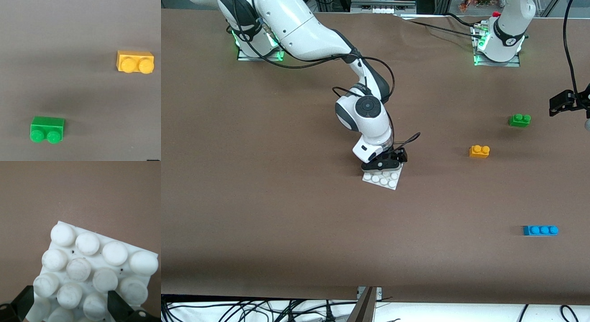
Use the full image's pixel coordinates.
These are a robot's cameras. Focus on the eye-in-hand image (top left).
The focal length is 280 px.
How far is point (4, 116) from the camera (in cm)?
56.5
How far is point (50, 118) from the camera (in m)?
0.564
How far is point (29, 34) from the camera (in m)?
0.524
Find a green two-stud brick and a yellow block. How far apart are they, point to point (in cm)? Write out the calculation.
Green two-stud brick: pixel (47, 130), depth ≈ 53.1 cm
Yellow block: pixel (135, 62), depth ≈ 49.4 cm
Difference across the image ≈ 20.6 cm
Depth difference = 53.1 - 49.4 = 3.7 cm
Straight-line distance = sqrt(difference across the image^2 + depth difference^2) = sqrt(20.6^2 + 3.7^2) = 20.9 cm
